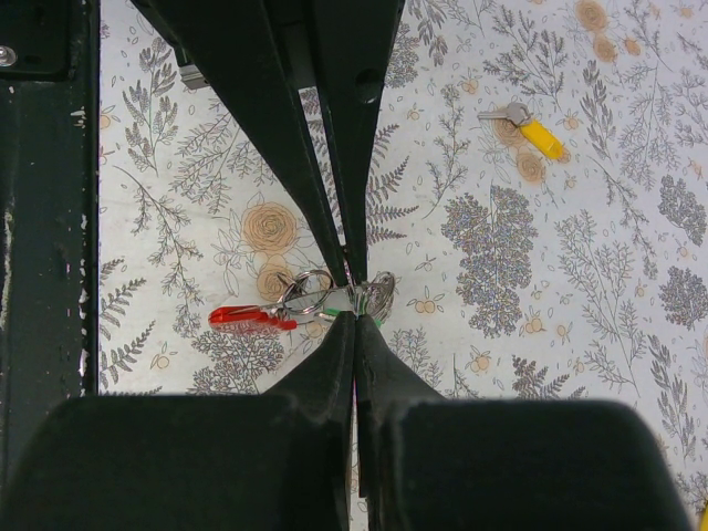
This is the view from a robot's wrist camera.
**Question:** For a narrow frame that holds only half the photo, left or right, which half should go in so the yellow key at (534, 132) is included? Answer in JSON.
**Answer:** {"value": "right"}

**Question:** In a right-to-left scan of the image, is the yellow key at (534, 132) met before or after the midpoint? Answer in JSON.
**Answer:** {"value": "before"}

